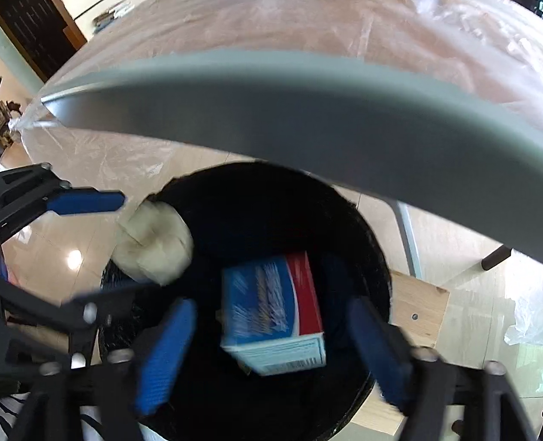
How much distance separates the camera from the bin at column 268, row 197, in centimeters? 21.9 centimetres.
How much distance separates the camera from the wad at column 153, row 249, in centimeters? 14.7 centimetres.
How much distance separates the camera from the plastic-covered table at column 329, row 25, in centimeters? 9.6 centimetres.
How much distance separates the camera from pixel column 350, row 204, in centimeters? 18.1 centimetres.
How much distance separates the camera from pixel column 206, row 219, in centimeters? 23.4 centimetres.
